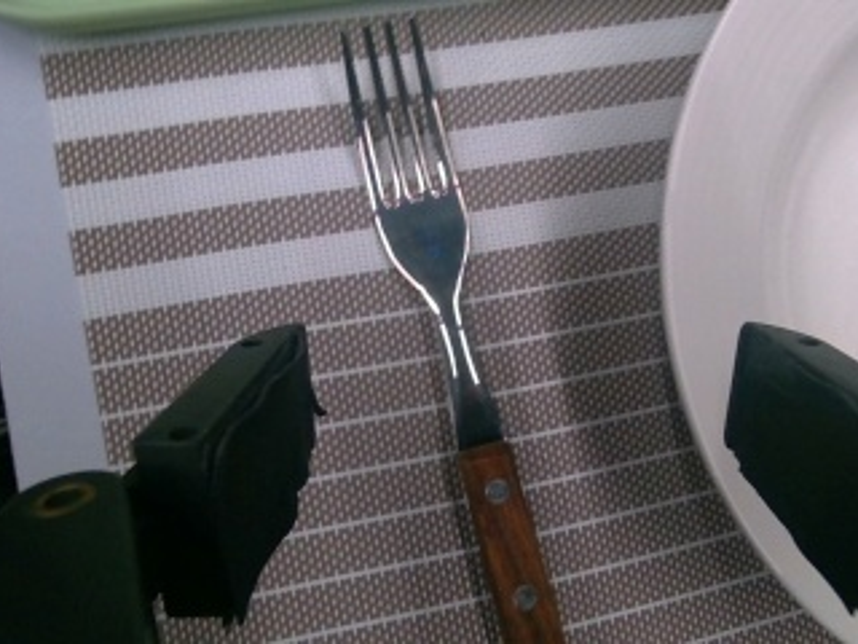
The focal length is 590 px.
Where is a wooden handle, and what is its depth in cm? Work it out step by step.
Location: (521, 594)
Edges: (483, 554), (534, 539)
Size in pixels = sqrt((534 - 483)^2 + (554 - 539)^2) = 53 px
True size ≈ 1.3 cm
Depth = focal length * true size / size in pixels = 590 * 1.3 / 53 = 14.5 cm
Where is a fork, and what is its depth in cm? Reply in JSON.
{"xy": [408, 165], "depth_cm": 15.4}
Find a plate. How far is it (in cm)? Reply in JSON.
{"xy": [851, 213], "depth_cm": 16.2}
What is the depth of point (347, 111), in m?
0.153
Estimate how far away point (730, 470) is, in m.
0.124
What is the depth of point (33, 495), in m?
0.063
